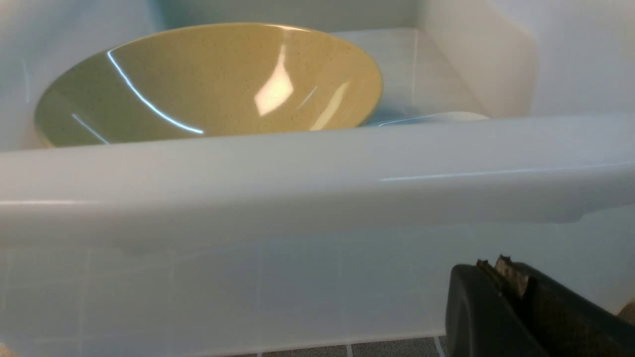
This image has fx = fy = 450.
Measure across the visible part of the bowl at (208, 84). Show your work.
Physical span ≈ 22.1 cm
Edge pixels: (44, 91), (379, 69)
Span in pixels = √((379 - 44)² + (91 - 69)²) = 336 px
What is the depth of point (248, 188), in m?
0.127
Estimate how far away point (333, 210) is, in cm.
13.1
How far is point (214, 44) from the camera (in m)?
0.391
